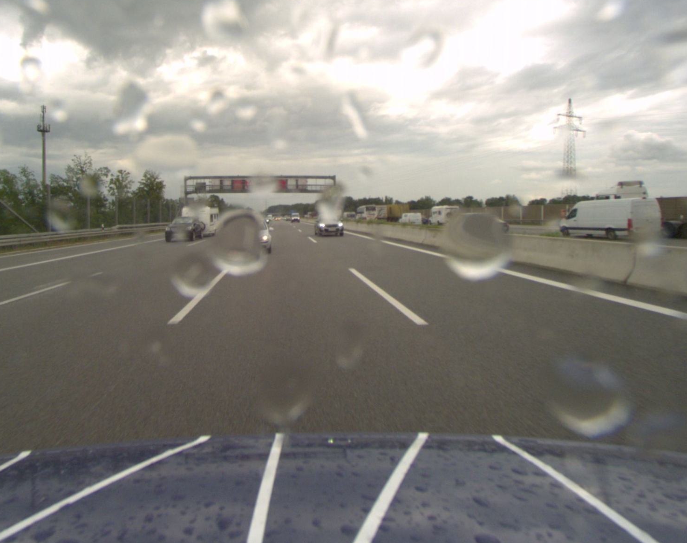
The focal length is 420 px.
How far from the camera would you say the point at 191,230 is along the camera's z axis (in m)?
27.3

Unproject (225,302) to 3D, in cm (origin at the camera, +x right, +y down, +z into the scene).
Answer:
(-236, 61, 809)

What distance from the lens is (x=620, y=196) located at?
33.8m

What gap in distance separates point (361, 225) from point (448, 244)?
64.3 ft

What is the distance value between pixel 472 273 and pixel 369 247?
29.8 feet

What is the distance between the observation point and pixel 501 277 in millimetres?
11145

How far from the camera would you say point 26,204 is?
5132 centimetres

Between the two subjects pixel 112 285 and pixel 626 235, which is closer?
pixel 112 285

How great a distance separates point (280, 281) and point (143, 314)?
4021 mm

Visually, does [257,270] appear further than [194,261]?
No

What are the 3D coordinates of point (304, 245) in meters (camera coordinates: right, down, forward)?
(-2.21, -1.38, 22.05)

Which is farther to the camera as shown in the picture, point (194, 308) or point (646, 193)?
point (646, 193)

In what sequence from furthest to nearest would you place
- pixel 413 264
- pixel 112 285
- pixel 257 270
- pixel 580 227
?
pixel 580 227
pixel 413 264
pixel 257 270
pixel 112 285

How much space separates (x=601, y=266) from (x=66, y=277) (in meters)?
13.6

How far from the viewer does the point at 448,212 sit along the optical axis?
64.7 m

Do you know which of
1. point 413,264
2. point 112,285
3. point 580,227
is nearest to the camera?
point 112,285

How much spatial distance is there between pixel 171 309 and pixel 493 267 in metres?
9.20

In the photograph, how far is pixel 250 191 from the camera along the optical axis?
68429 mm

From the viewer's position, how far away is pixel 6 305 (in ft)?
25.7

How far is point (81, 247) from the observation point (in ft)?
79.5

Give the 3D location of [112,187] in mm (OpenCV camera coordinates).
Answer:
(-43507, -15511, 72570)

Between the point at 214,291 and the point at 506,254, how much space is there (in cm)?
905

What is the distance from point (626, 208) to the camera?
28.5 m
